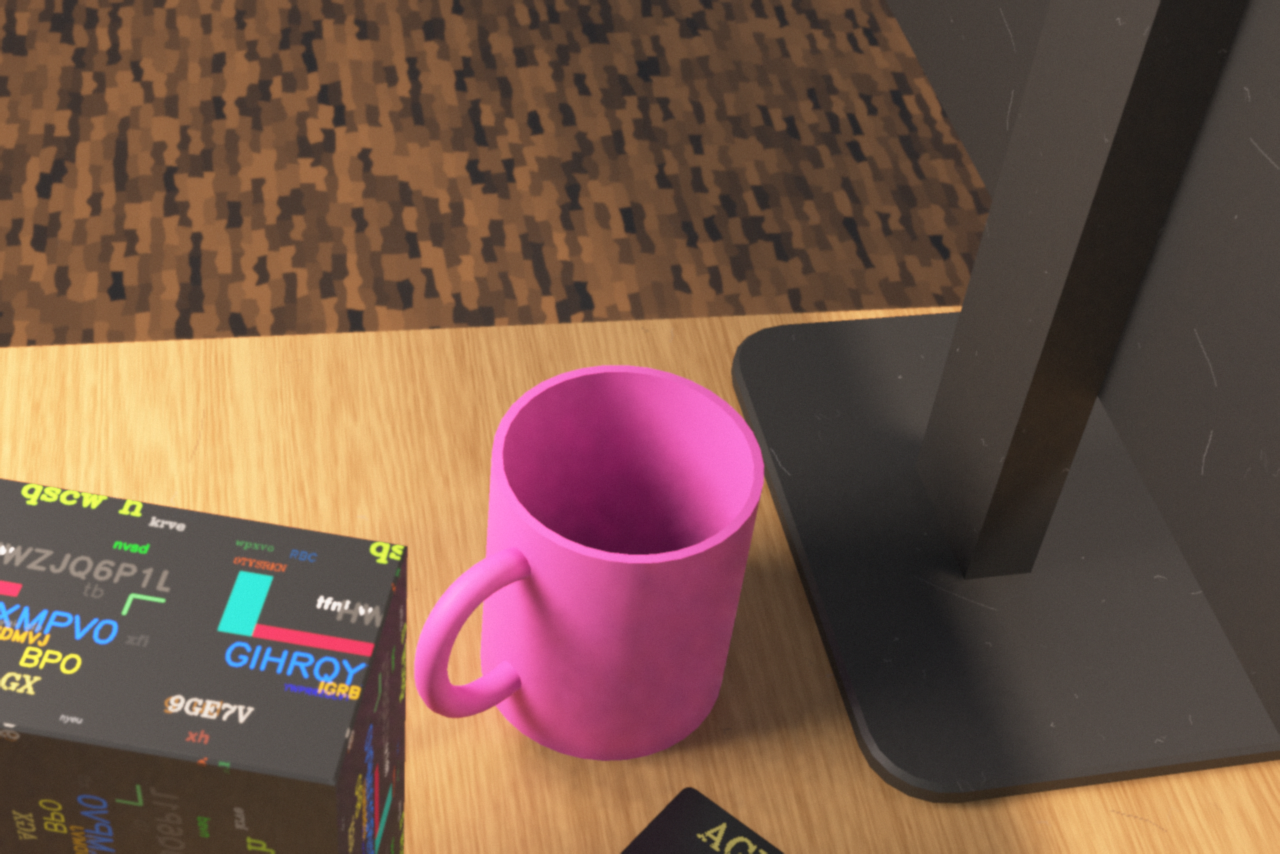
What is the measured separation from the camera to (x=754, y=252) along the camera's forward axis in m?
2.20

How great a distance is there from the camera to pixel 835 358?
72.7cm

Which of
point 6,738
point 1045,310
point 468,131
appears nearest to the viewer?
point 6,738

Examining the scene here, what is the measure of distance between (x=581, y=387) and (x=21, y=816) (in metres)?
0.23

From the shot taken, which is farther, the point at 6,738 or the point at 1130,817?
the point at 1130,817

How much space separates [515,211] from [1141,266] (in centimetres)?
169.2

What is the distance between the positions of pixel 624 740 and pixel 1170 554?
0.712 feet

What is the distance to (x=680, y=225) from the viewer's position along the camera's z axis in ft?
7.29

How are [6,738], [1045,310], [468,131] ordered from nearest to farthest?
[6,738] → [1045,310] → [468,131]

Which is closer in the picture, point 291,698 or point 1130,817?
point 291,698

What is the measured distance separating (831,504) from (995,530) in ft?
0.21

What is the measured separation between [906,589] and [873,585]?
0.01 meters

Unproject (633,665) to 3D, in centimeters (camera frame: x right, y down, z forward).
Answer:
(-0.2, 7.2, 56.3)

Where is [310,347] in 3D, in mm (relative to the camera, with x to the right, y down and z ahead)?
(-126, -30, 717)

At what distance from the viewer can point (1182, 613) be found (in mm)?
651

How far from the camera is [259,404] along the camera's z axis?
69.3cm

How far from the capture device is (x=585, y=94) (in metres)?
2.39

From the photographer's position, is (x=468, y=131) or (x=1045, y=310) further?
(x=468, y=131)

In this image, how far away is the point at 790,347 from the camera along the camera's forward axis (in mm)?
729

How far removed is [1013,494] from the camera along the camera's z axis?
0.62 metres

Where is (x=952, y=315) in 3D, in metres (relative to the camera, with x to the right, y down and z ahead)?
(0.125, -0.045, 0.751)

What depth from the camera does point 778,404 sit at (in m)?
0.71

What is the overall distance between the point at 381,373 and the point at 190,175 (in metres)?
1.57
